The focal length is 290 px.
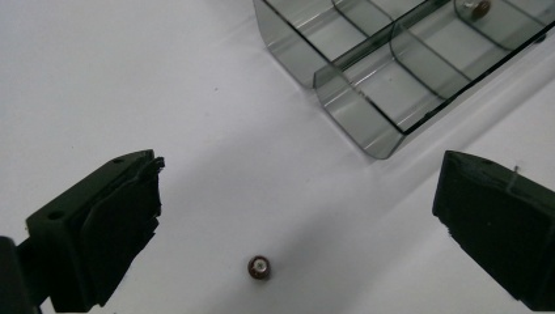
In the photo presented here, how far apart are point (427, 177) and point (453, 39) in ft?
0.34

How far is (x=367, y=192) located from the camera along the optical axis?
160 millimetres

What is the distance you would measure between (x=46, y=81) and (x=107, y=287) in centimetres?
21.6

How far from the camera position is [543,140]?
0.532ft

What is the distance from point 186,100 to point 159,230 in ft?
0.29

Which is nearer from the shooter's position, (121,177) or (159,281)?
(121,177)

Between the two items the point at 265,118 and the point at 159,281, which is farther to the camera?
the point at 265,118

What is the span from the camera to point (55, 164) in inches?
7.28

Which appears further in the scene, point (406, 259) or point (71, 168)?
point (71, 168)

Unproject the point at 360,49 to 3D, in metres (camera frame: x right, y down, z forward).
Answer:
(0.052, -0.068, 0.178)

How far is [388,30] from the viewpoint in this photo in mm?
177

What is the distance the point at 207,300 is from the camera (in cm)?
14.7

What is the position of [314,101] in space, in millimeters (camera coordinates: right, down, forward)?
(24, -36, 185)

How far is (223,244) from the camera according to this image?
0.16 metres

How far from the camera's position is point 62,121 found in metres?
0.20

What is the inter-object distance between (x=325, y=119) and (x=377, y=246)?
8.0 centimetres

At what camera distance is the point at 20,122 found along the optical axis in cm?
20.0

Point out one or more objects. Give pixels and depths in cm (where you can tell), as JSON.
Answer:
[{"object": "clear compartment box", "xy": [393, 72]}, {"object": "small brown bead", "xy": [259, 267], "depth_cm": 14.6}]
